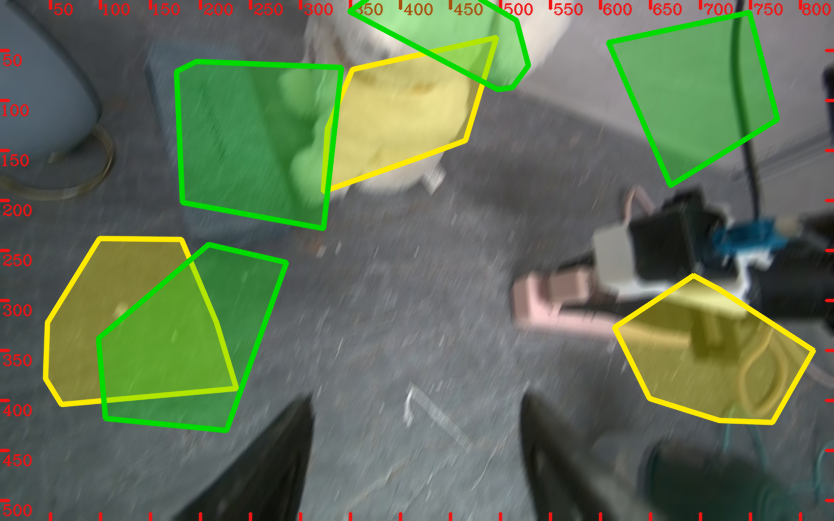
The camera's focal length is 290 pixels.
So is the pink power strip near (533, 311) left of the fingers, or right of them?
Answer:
Right.
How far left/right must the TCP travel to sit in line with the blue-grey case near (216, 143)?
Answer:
14.5 cm left.
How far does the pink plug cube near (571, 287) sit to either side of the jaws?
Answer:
13.4 cm right.
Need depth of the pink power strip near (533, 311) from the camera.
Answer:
27.2 cm.
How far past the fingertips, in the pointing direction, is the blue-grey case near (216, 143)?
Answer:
16.0 cm.
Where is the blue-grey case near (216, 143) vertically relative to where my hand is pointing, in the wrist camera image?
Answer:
5.6 cm up.
